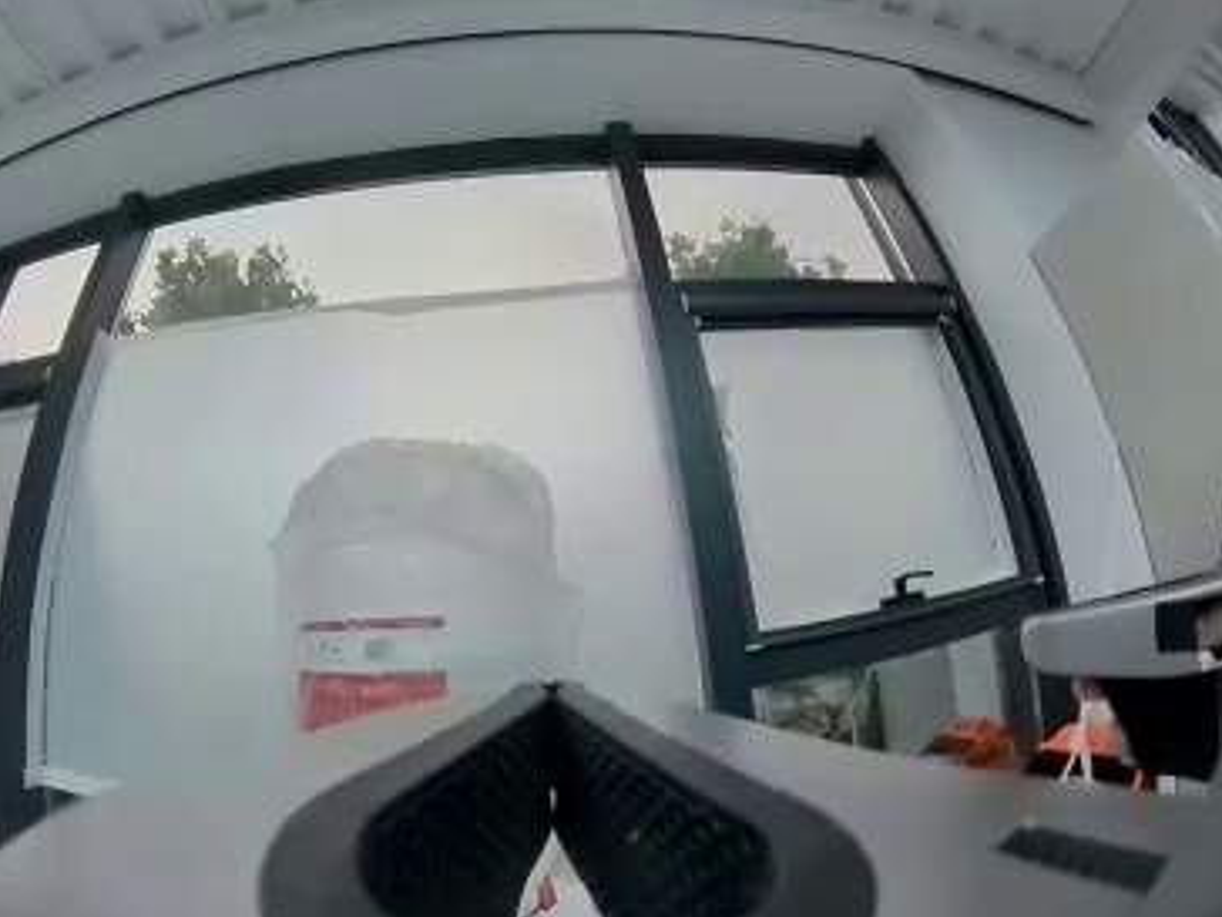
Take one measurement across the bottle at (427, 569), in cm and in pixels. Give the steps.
Actual size ≈ 25.9 cm
Edges: (277, 595), (555, 547)
Size in the image = √((555 - 277)² + (595 - 547)²) = 282 px
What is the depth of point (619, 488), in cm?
107.2
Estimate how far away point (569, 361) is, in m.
1.185
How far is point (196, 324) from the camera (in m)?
1.271
